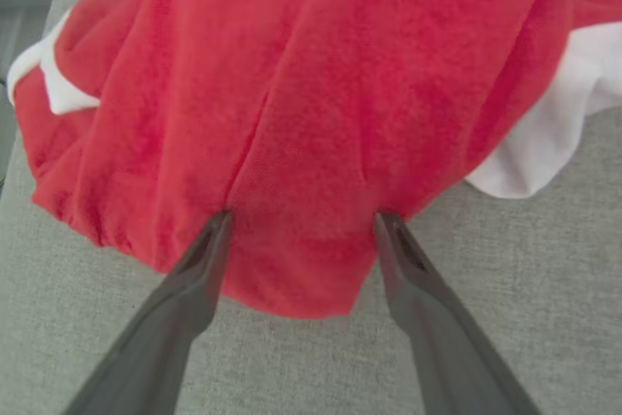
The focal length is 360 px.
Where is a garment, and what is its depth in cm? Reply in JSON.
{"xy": [305, 71], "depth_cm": 8.4}
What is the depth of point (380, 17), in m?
0.082
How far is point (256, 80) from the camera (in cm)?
8.9
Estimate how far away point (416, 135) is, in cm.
8.5
